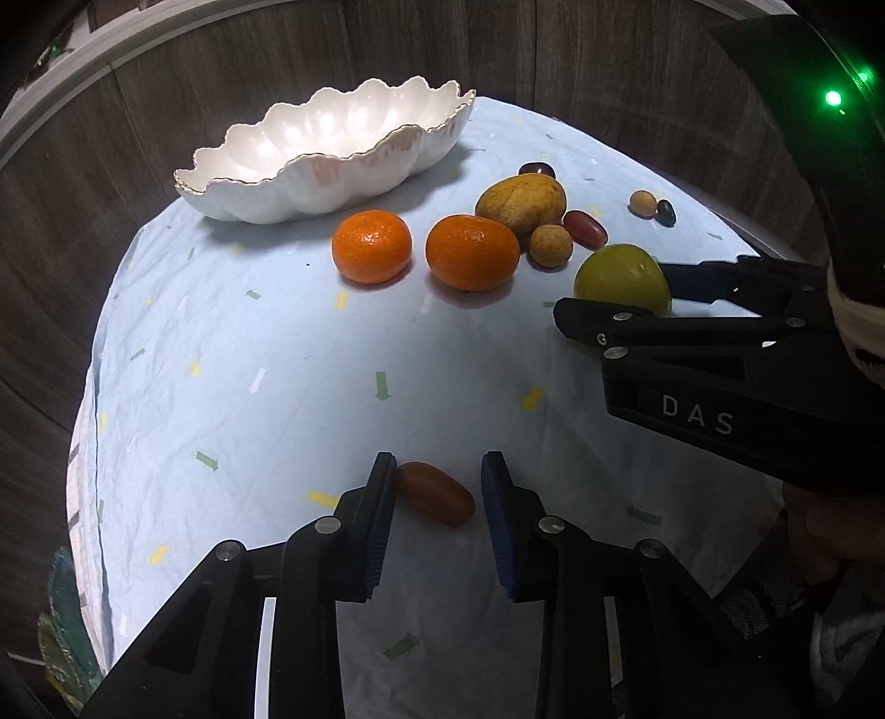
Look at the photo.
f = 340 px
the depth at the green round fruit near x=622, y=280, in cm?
It's roughly 12.3 cm from the lens.

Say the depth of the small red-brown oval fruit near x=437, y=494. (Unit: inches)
Roughly 4.4 in.

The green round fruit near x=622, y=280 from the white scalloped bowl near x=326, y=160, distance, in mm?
They're about 168 mm apart.

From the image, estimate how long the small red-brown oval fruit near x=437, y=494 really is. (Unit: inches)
Roughly 1.2 in at its longest.

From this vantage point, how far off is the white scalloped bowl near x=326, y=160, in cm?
That's 15.9 cm.

